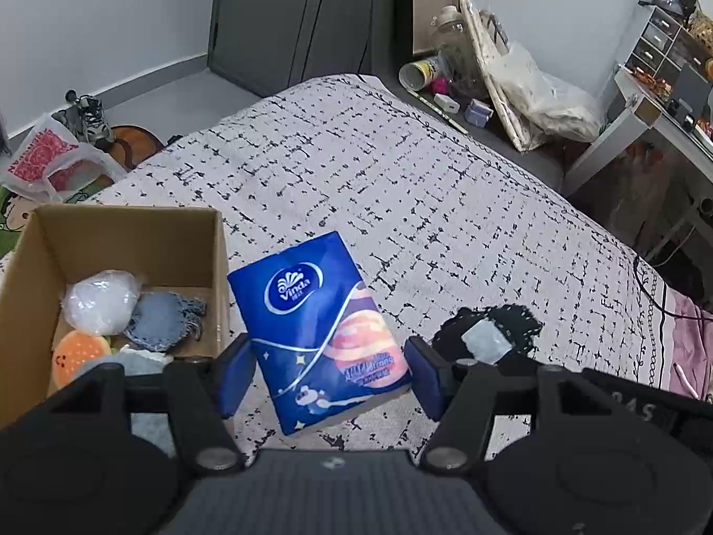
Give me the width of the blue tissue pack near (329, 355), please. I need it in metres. 0.046 m
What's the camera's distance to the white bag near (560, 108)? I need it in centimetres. 66.2 cm
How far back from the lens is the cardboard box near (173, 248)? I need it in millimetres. 282 mm
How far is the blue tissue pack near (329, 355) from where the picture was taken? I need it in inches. 5.2 in
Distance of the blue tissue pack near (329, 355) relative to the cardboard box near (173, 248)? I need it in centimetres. 19.6 cm
